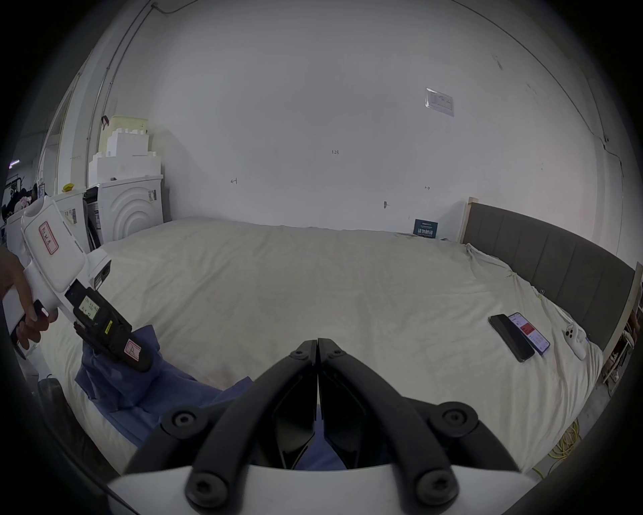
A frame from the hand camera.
Which of point 275,195 and point 460,336 is at the front, depth-wise? Use a full sentence.
In the comparison between point 275,195 and point 460,336, the closer to the camera is point 460,336.
Which of point 258,392 and point 331,142 is at the front, depth-wise? Use a full sentence.
In the comparison between point 258,392 and point 331,142, the closer to the camera is point 258,392.
Find the distance between point 449,214 and the camera. Use mm. Use a full sentence.
By my estimate, point 449,214 is 1103 mm from the camera.
Guess how far point 410,213 is from the lens. Use mm. Use a full sentence.
The estimated depth of point 410,213 from the camera is 1126 mm.
For this image, determine the depth of point 261,178. Use mm. Use a full sentence.
The distance between the lens and point 261,178 is 1095 mm.
Please determine how far apart point 460,336 and point 449,214 are. Use mm. Use a full sentence.
Measured point to point, point 460,336 and point 449,214 are 1085 mm apart.
